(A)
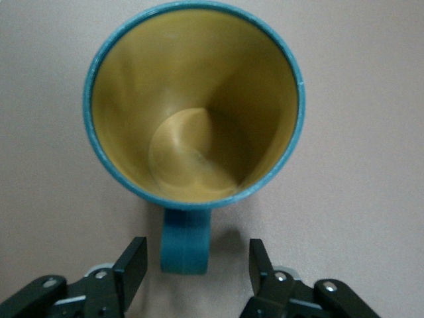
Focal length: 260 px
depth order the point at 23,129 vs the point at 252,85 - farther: The point at 23,129
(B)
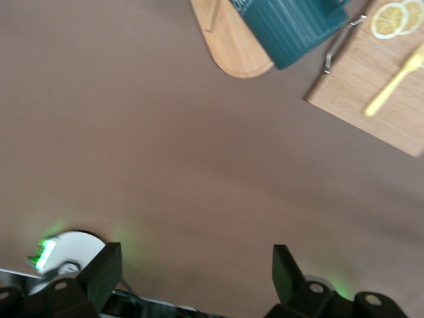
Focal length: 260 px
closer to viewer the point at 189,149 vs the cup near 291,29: The cup near 291,29
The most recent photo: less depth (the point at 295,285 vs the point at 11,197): The point at 295,285
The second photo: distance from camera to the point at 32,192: 617mm
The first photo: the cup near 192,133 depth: 188mm
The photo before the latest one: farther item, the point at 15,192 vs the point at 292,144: The point at 15,192
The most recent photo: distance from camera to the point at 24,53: 462mm
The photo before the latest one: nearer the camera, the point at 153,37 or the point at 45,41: The point at 153,37
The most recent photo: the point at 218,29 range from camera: 457mm
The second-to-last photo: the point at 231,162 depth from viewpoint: 184mm
